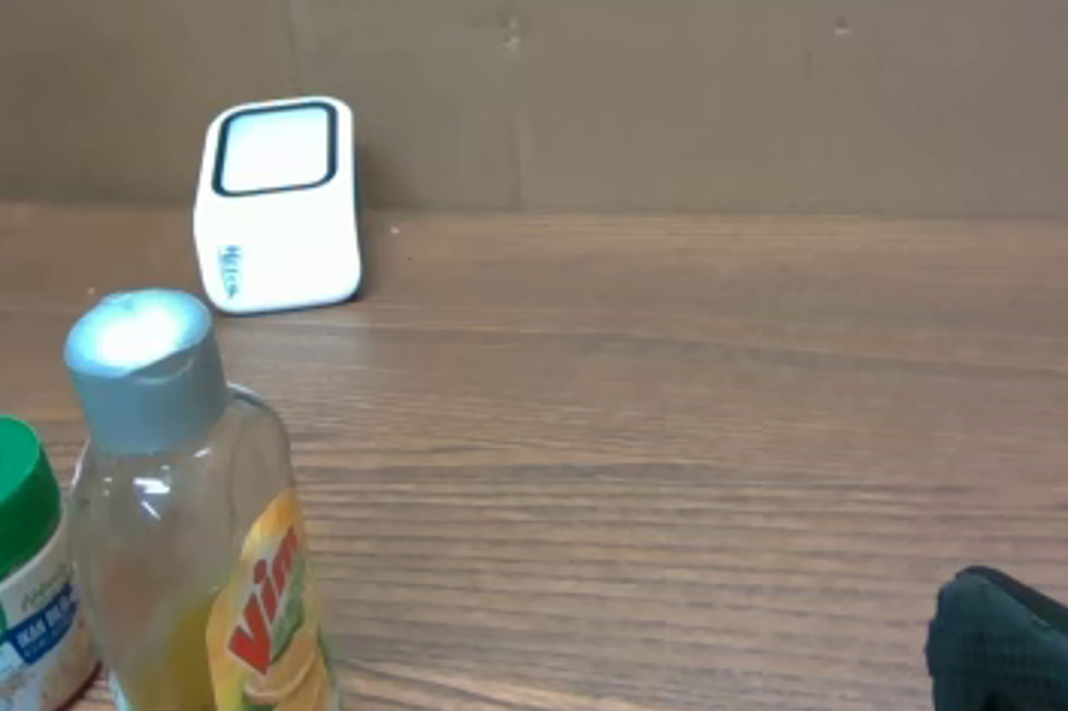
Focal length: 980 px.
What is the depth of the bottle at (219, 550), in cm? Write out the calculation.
Real size ≈ 5.1 cm
Edges: (77, 585), (300, 531)
Size in the image = √((300 - 77)² + (585 - 531)²) = 229 px
Depth = focal length · real size / size in the image = 980 · 5.1 / 229 = 21.8 cm
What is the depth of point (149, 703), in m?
0.228
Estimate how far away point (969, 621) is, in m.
0.088
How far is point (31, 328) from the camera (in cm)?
57.2
